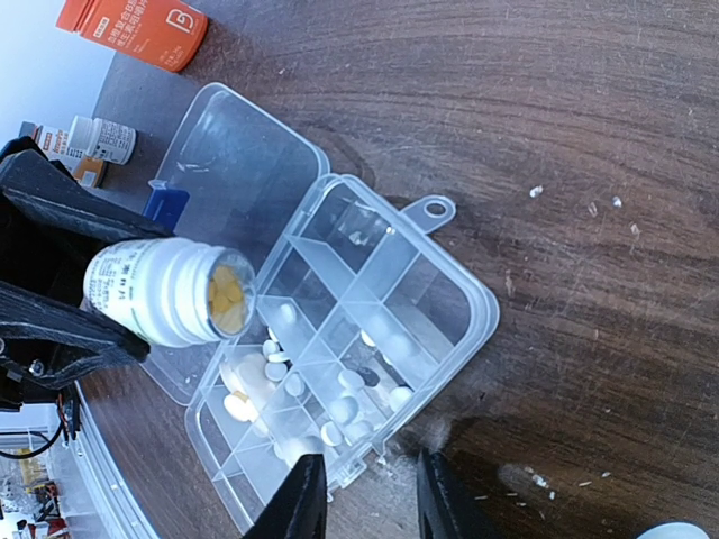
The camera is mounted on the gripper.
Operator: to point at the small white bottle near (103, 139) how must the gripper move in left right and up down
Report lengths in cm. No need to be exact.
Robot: Move 22 cm left and 8 cm up to align with the small white bottle near (103, 139).
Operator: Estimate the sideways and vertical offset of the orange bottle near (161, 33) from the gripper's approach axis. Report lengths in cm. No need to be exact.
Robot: To center the orange bottle near (161, 33) on the tool axis, the gripper moves 14 cm left and 15 cm up.
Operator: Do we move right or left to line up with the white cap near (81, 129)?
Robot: I'm going with left.
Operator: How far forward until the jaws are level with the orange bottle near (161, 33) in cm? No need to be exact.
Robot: Around 19 cm forward.
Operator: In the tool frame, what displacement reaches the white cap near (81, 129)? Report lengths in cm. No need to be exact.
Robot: Measured from the fingertips in the tool frame, the white cap near (81, 129) lies 24 cm left, 9 cm up and 20 cm forward.
